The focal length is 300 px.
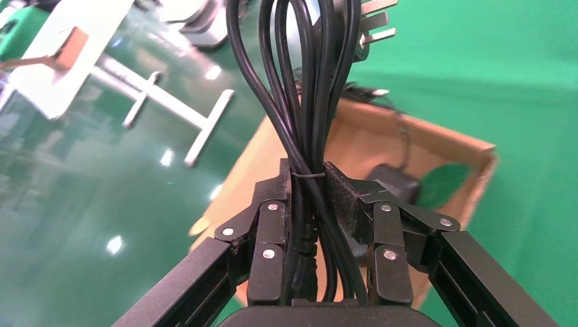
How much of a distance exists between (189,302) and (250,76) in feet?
0.350

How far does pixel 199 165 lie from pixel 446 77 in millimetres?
388

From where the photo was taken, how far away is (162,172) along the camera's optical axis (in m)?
0.553

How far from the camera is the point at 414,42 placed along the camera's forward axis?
0.372 metres

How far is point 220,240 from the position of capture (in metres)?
0.101

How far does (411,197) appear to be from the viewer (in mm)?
269

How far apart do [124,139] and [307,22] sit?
25.76 inches

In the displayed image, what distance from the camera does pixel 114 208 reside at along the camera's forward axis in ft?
1.953

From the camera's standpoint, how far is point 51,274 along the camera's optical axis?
63.4cm

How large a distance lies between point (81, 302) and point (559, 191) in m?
0.722

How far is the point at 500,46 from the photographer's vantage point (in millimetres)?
316

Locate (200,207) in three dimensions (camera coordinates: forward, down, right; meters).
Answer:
(0.472, 0.064, -0.143)

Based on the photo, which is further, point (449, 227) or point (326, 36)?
point (326, 36)

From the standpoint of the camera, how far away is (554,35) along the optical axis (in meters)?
0.293

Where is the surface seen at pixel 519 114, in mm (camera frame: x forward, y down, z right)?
(286, -51, 223)

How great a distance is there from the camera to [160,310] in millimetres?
74

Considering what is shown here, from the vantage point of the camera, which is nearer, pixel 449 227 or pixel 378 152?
pixel 449 227

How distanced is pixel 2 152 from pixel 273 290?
1477 millimetres

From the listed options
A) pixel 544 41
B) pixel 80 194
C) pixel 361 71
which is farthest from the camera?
pixel 80 194

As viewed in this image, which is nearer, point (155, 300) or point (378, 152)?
point (155, 300)

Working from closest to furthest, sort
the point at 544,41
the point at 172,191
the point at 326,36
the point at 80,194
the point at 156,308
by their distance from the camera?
1. the point at 156,308
2. the point at 326,36
3. the point at 544,41
4. the point at 172,191
5. the point at 80,194

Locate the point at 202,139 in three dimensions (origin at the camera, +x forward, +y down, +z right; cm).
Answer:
(52.8, -4.8, -15.6)

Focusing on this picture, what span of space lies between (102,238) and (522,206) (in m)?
0.668
